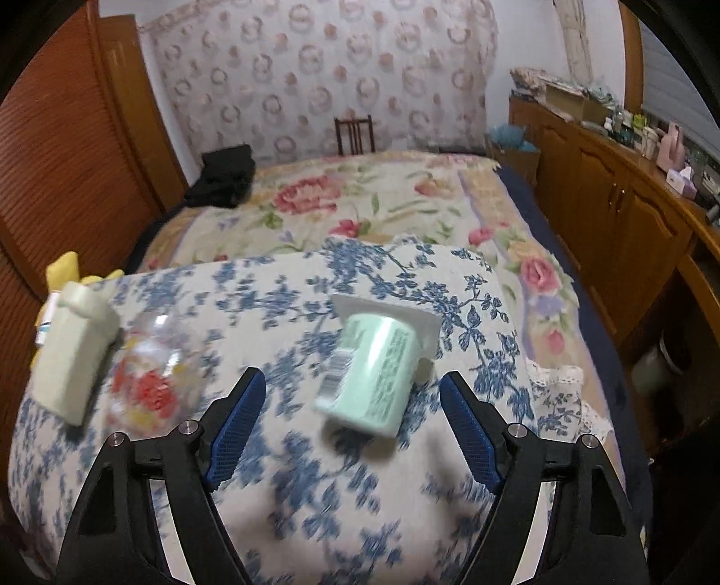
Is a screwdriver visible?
No.
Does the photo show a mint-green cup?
Yes.
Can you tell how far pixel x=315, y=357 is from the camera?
About 19.0 cm.
